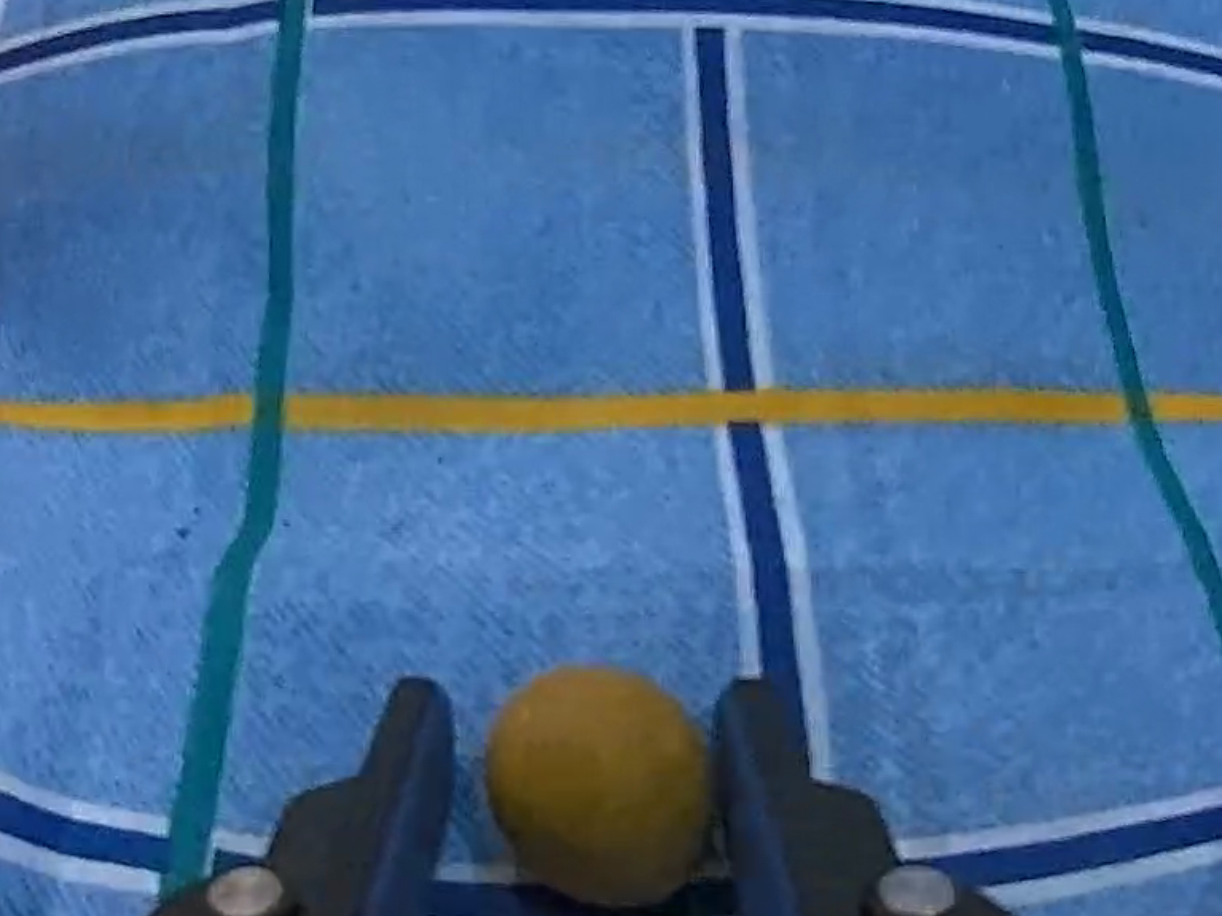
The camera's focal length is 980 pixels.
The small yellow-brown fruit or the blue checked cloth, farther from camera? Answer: The blue checked cloth.
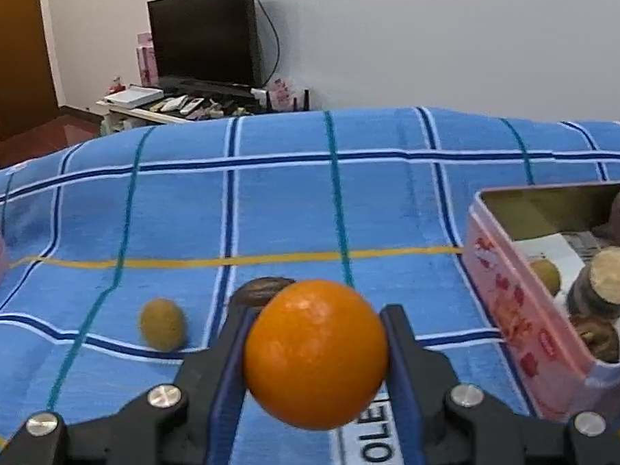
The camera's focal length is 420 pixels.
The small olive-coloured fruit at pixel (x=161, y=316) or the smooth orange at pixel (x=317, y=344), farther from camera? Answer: The small olive-coloured fruit.
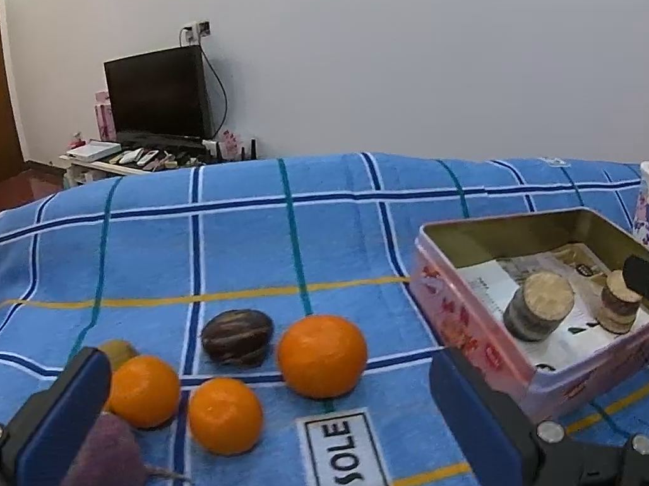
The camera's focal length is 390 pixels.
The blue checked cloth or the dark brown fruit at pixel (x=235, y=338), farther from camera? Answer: The blue checked cloth.
